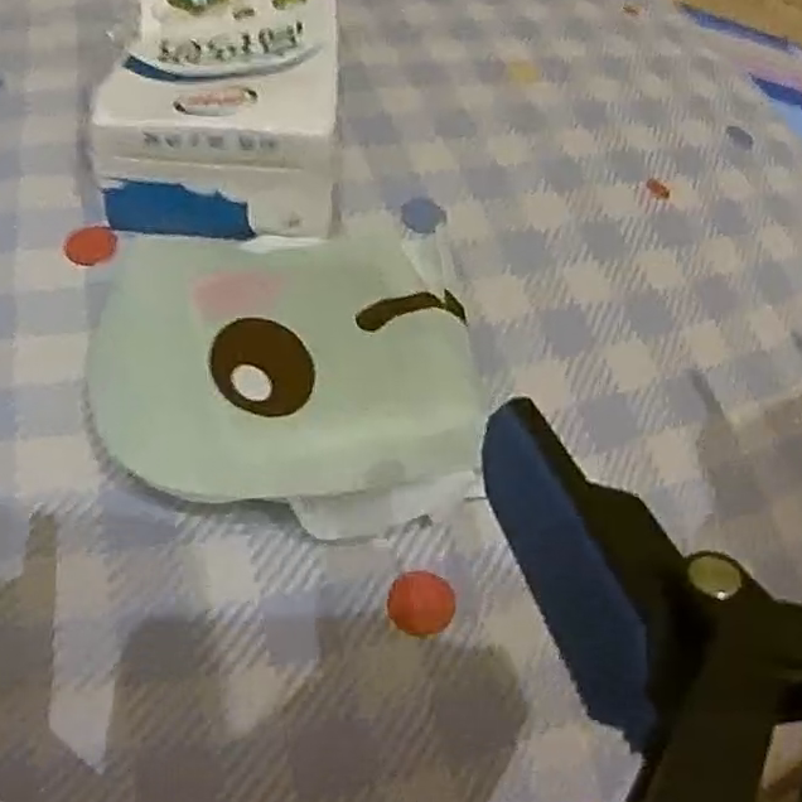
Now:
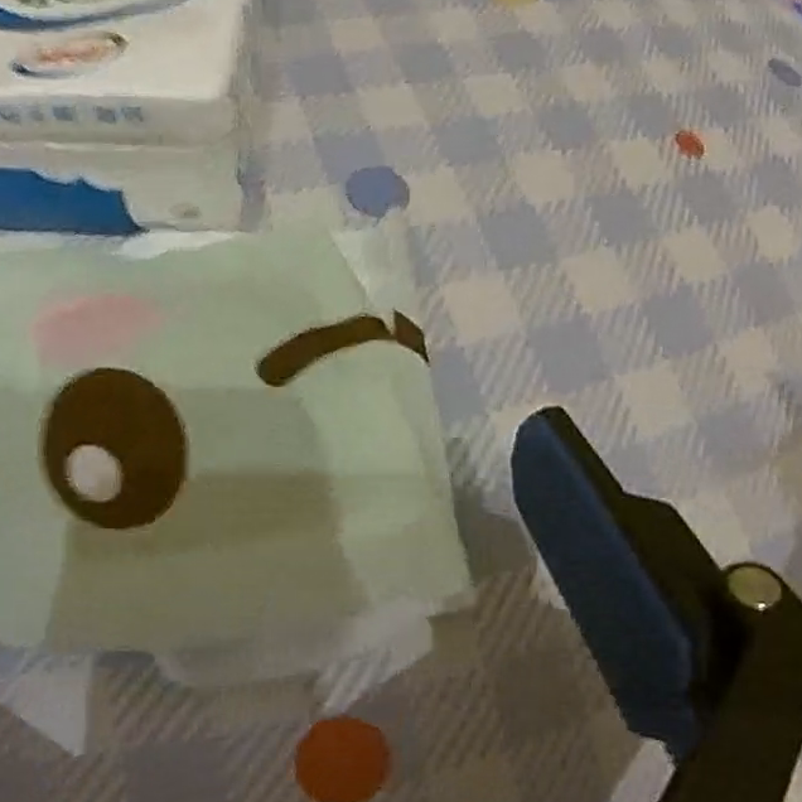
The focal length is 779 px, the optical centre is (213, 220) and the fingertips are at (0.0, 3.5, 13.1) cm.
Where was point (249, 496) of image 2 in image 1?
[359, 398]
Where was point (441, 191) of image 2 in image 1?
[470, 216]
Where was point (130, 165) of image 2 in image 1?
[256, 184]
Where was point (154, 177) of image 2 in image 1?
[273, 193]
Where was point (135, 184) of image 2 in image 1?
[258, 199]
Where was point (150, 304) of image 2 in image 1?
[275, 279]
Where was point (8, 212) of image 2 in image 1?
[152, 218]
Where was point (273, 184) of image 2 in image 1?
[346, 209]
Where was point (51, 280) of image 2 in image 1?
[197, 263]
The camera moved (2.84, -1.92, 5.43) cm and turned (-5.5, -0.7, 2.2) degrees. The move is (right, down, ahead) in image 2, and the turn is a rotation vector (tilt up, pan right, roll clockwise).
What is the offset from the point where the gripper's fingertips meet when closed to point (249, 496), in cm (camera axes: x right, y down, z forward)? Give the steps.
Match in image 1: (359, 398)
Lens distortion: small
With the camera's turn undone = (359, 398) rotated by (5.5, 0.7, -2.2) degrees = (372, 315)
Disparity in y = 315 − 496 = -181 px
Pixels from centre = 315 − 220 = 95 px
Depth = (focal length × move down − pixels from centre × move ahead) ÷ disparity = (779 × (-1.92) − 95 × 5.43) ÷ (-181) = (-1495.68 − 515.85) ÷ (-181) = -2011.53 ÷ (-181) = 11.1 cm
Right of the camera ≈ 0.5 cm
Down from the camera ≈ 4.2 cm
From the fingertips = (right, down, depth) − fingertips = (0.5, 4.2, 11.1) − (0.0, 3.5, 13.1) = (0.5, 0.7, -2.0) cm
Between the fingers? yes
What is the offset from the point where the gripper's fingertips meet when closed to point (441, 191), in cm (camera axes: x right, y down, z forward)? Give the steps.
Match in image 1: (470, 216)
Lens distortion: small
With the camera's turn undone = (470, 216) rotated by (5.5, 0.7, -2.2) degrees = (480, 131)
Disparity in y = 131 − 191 = -60 px
Pixels from centre = 131 − 220 = -89 px
Depth = (focal length × move down − pixels from centre × move ahead) ÷ disparity = (779 × (-1.92) − (-89) × 5.43) ÷ (-60) = (-1495.68 − (-483.27)) ÷ (-60) = -1012.41 ÷ (-60) = 16.9 cm
Right of the camera = (x − centre x) × depth ÷ focal length = (441 − 213) × 16.9 ÷ 779 = 4.9 cm
Down from the camera = (y − centre y) × depth ÷ focal length = (191 − 220) × 16.9 ÷ 779 = -0.6 cm
From the fingertips = (right, down, depth) − fingertips = (4.9, -0.6, 16.9) − (0.0, 3.5, 13.1) = (4.9, -4.1, 3.8) cm
Between the fingers? no
